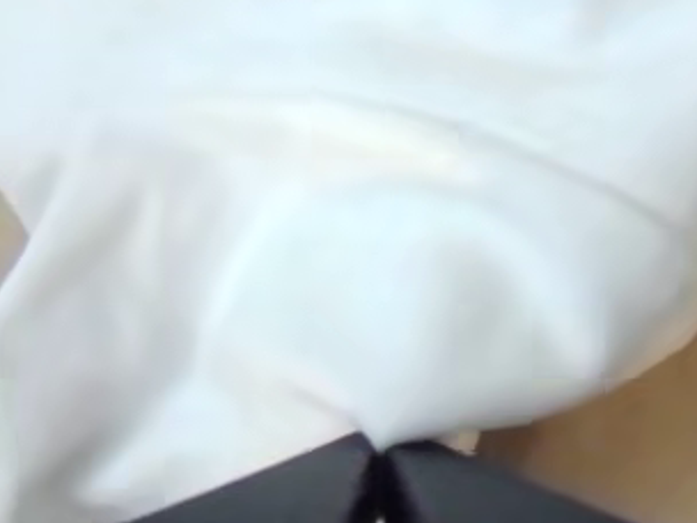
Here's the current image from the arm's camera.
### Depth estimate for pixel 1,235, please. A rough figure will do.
By my estimate, pixel 1,235 is 271 millimetres from the camera.

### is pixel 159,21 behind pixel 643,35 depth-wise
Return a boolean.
True

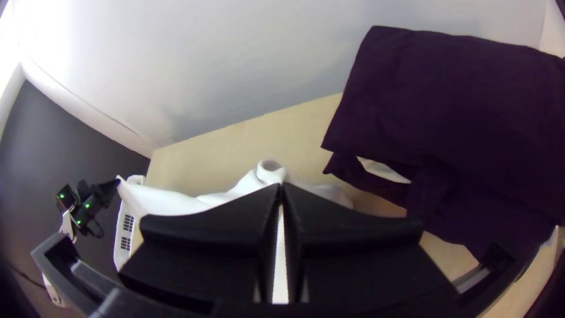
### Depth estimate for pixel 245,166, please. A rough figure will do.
By my estimate, pixel 245,166 is 406 millimetres from the camera.

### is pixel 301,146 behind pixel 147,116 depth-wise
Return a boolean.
False

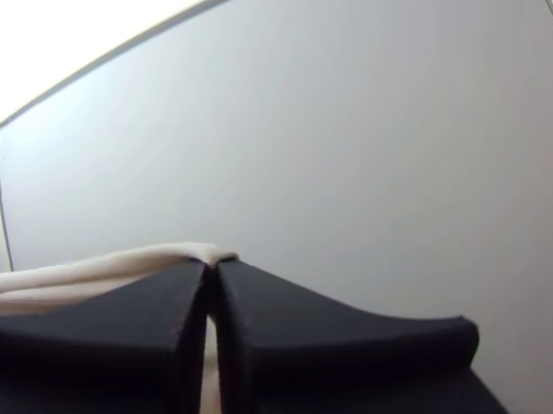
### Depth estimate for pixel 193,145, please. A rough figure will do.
By my estimate, pixel 193,145 is 889 millimetres from the camera.

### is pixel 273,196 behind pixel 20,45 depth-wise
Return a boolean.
False

